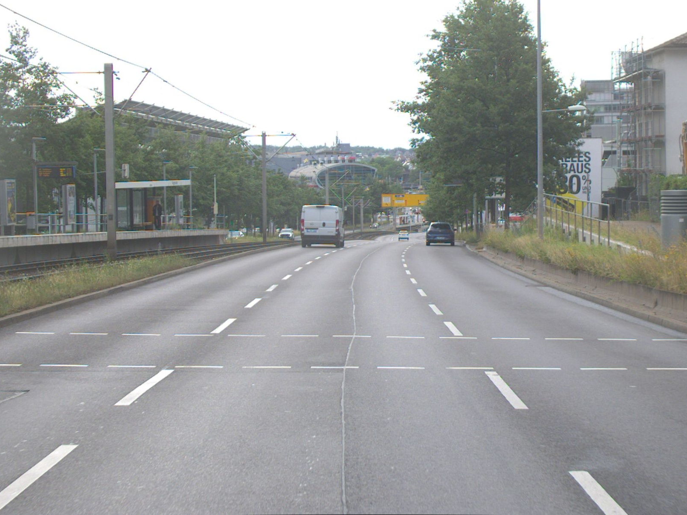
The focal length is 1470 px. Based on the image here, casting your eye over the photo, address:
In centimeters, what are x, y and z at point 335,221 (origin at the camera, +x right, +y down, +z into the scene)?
(-41, -187, 7639)

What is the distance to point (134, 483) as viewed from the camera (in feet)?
28.3

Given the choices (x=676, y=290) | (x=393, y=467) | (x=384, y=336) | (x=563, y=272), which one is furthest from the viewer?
(x=563, y=272)

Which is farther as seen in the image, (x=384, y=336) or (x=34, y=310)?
(x=34, y=310)

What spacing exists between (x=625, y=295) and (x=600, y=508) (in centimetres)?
2085

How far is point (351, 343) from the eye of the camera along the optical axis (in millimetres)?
18202

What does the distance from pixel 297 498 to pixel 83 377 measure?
21.1ft

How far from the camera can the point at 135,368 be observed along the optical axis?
1527 centimetres

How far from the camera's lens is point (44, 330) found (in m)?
20.0

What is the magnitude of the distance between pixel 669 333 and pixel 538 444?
10.7 metres

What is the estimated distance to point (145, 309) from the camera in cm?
2442

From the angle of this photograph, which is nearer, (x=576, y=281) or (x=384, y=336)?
(x=384, y=336)

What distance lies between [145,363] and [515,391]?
4.51 meters

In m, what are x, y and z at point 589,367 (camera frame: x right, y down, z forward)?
(2.61, 1.16, 15.57)

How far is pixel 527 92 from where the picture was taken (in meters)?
69.3

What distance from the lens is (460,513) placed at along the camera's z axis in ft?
25.3

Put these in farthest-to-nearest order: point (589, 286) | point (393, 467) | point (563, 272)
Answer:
point (563, 272)
point (589, 286)
point (393, 467)

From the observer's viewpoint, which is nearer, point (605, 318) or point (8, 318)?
point (8, 318)

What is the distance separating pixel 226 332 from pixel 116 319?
2850 millimetres

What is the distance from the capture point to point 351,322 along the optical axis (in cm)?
2192

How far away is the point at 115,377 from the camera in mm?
14387

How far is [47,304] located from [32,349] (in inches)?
269

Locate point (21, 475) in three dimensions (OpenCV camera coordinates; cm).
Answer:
(-193, 130, 884)
